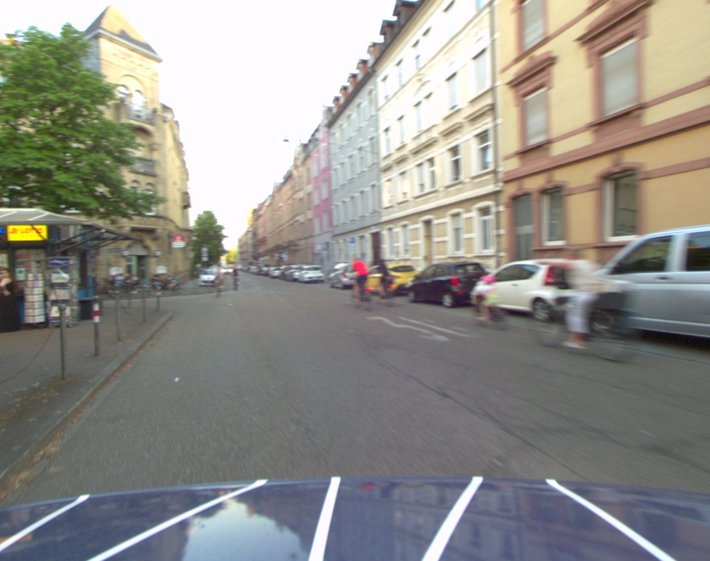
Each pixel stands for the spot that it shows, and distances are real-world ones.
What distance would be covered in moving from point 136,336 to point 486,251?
14913 millimetres

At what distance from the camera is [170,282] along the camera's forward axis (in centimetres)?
2487

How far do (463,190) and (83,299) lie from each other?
53.9 feet

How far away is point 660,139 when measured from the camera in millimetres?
11240

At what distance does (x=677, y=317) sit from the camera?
21.6ft

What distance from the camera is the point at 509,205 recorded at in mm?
17197

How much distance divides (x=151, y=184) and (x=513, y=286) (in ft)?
87.3

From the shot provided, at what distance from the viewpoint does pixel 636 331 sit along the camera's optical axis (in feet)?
19.3

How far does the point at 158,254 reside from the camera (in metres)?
29.7

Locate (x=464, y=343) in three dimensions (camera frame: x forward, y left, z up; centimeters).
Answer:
(839, -214, -122)

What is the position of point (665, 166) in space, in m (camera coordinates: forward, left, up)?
(11.32, -8.14, 3.00)

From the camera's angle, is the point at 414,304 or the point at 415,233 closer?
the point at 414,304

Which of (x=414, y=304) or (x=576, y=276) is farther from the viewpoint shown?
(x=414, y=304)

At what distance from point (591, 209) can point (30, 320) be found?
53.1ft

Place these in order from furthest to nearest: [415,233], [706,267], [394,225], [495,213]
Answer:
[394,225]
[415,233]
[495,213]
[706,267]

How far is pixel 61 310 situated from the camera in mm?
10148

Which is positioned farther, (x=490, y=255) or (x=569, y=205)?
(x=490, y=255)

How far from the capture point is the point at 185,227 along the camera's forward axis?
40.8 meters

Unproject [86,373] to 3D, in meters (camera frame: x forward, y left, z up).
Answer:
(6.50, 4.26, -1.46)

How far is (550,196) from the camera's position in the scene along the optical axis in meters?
15.7

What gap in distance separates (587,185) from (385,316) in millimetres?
7775

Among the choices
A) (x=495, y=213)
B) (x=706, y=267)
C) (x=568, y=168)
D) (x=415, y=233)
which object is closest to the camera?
(x=706, y=267)

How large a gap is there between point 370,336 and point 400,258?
18739 mm
